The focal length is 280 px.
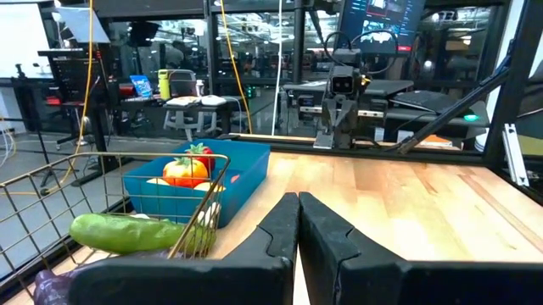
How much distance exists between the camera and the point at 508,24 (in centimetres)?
234.0

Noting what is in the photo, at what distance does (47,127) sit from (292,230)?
4982mm

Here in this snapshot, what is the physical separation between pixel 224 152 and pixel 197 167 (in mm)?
135

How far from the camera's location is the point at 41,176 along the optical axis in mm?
2709

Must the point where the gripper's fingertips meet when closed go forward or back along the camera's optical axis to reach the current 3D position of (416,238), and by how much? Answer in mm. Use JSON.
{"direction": "forward", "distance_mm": 288}

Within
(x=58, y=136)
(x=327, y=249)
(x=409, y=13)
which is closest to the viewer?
(x=327, y=249)

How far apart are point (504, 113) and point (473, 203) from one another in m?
0.264

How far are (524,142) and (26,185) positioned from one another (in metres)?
3.542

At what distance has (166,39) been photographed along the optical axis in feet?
10.666

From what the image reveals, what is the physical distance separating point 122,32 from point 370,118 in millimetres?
3617

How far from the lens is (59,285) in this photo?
27.4 cm

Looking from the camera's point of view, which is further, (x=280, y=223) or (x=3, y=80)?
(x=3, y=80)

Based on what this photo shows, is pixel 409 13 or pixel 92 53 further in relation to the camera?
pixel 92 53

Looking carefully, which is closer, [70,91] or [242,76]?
[70,91]

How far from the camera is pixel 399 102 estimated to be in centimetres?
103.5

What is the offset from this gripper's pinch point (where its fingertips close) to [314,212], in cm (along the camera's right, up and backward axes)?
(0.2, 0.1, 2.4)

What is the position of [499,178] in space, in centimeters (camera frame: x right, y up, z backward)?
(49.8, -5.1, -60.1)

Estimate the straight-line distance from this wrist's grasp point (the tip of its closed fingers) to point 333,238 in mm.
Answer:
42

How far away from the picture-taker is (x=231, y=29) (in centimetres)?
318.6

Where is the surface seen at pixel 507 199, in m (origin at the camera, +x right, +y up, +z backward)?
(0.438, -0.083, -0.508)

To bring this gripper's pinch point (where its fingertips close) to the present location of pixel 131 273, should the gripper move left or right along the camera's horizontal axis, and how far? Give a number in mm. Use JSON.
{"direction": "left", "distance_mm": 28}

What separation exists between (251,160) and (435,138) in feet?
2.087

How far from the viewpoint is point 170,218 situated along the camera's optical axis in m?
0.440

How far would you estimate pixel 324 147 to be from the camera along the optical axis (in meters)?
0.753

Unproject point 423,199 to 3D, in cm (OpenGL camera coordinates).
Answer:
(28.0, -8.3, -51.0)

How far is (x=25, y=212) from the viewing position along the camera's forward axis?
81.79 inches

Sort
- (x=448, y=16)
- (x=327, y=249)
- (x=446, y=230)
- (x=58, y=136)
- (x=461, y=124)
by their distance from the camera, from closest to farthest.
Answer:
(x=327, y=249)
(x=446, y=230)
(x=461, y=124)
(x=448, y=16)
(x=58, y=136)
